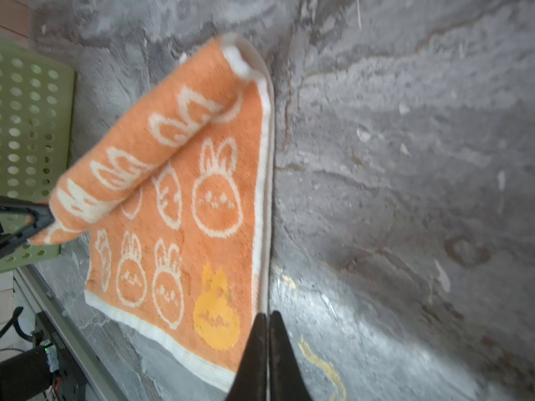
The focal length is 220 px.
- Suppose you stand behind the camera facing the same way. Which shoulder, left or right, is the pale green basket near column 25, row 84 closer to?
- Left.
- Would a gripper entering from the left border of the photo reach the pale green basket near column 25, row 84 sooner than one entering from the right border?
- Yes.
